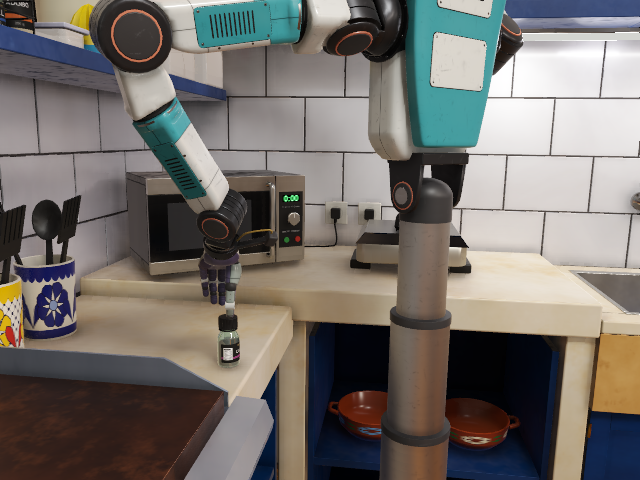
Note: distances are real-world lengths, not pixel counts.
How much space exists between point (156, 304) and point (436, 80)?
3.133ft

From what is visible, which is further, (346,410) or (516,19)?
(346,410)

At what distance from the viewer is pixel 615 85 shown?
1855 millimetres

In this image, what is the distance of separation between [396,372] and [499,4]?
71.9 centimetres

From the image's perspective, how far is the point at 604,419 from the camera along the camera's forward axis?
1448 millimetres

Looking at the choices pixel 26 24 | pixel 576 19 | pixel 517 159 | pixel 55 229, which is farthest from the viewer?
pixel 517 159

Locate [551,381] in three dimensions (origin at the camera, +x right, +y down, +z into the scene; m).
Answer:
(0.623, 0.381, 1.472)

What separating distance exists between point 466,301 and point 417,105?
0.657 m

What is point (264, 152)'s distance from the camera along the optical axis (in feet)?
6.756

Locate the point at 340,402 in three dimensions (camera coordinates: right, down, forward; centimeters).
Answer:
(6.7, 53.4, 179.6)

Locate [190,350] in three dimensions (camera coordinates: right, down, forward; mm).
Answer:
(-276, 236, 1166)

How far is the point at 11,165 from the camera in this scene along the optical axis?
1.266 meters

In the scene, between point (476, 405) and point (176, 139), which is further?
point (476, 405)

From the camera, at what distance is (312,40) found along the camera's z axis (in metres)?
0.854

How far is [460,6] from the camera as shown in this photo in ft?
3.063

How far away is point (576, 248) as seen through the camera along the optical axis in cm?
196.7

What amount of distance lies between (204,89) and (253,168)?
375 millimetres

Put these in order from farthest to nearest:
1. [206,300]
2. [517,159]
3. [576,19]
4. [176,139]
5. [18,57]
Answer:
[517,159] → [576,19] → [206,300] → [18,57] → [176,139]

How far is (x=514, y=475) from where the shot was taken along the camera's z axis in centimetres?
153.9

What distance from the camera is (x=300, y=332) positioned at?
1.523 m

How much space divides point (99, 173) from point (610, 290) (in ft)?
5.613

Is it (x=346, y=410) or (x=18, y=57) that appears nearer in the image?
(x=18, y=57)

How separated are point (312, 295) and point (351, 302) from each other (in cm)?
10.6
